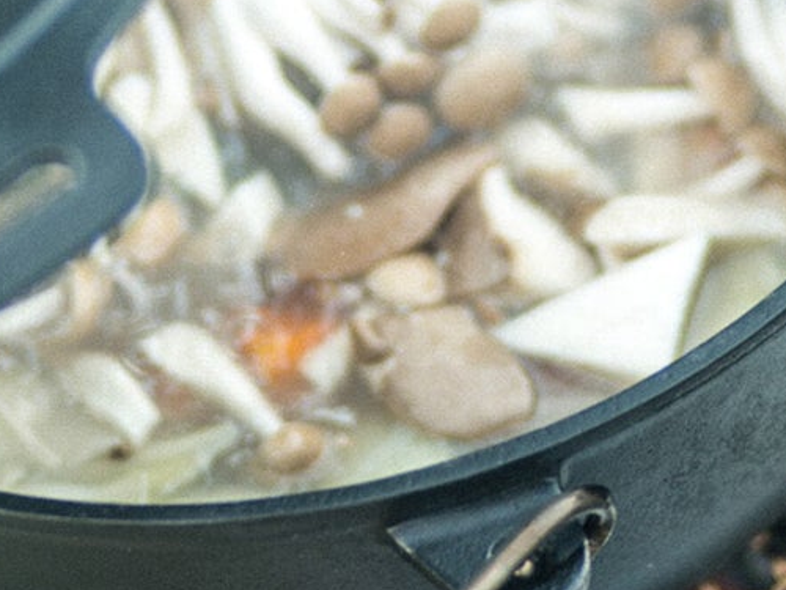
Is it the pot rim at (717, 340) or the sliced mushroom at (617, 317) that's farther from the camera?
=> The sliced mushroom.
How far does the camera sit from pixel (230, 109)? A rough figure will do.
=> Approx. 735 mm.
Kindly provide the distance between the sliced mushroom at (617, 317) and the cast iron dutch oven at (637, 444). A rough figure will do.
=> Approx. 114 mm.
